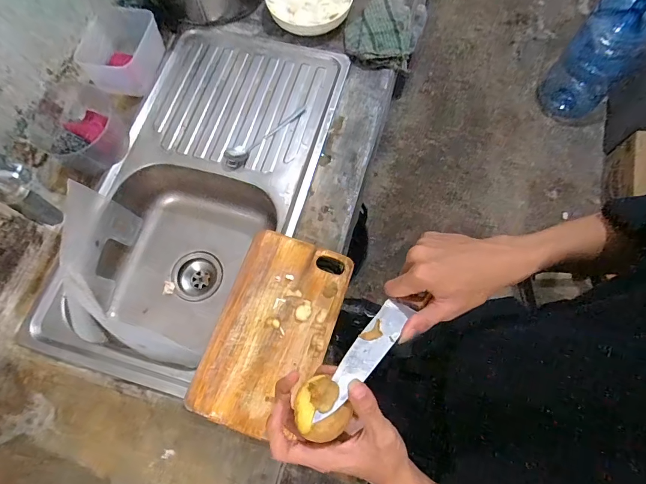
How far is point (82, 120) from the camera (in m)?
0.647
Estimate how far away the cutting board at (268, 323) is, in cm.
59.6
